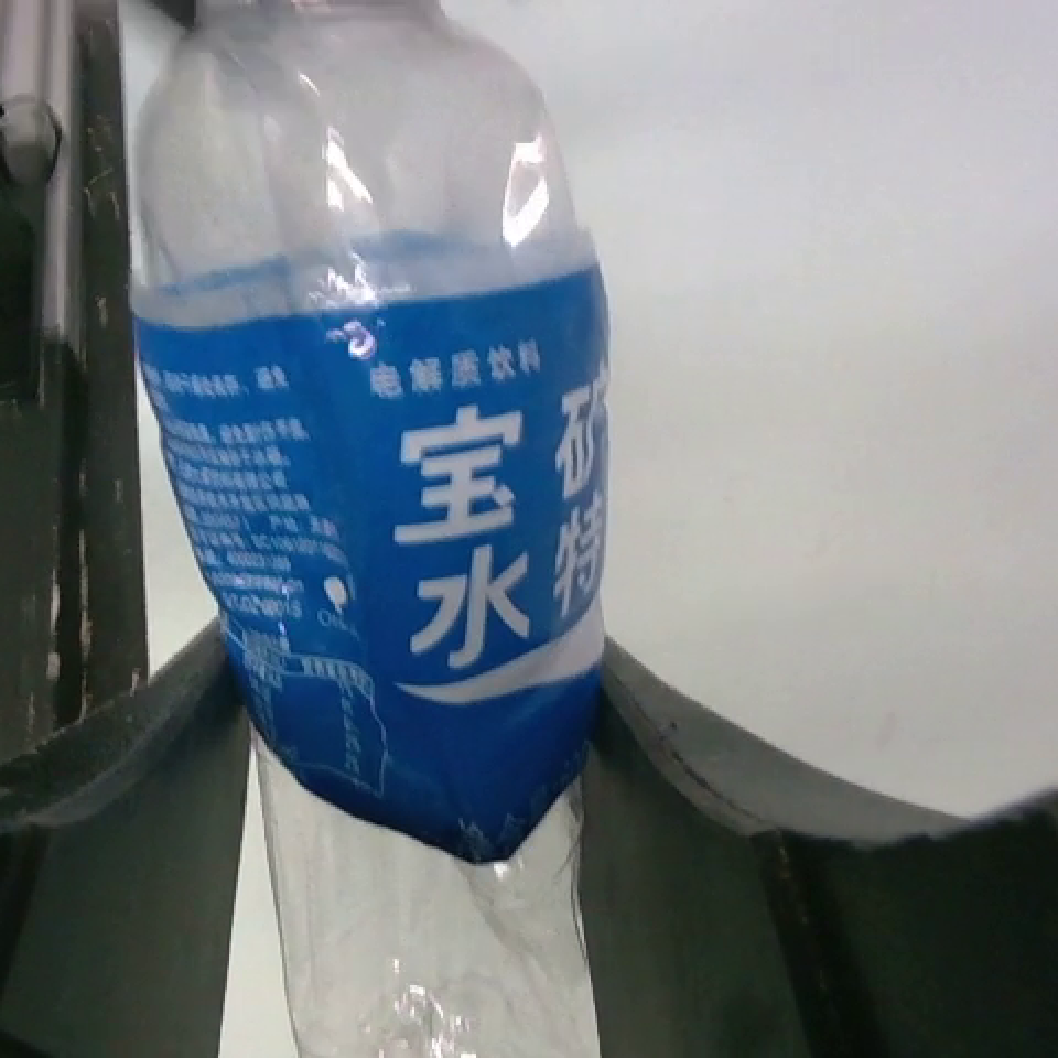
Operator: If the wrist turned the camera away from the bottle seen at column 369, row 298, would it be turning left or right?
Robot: right
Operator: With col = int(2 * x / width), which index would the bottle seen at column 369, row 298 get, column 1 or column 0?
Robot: column 0
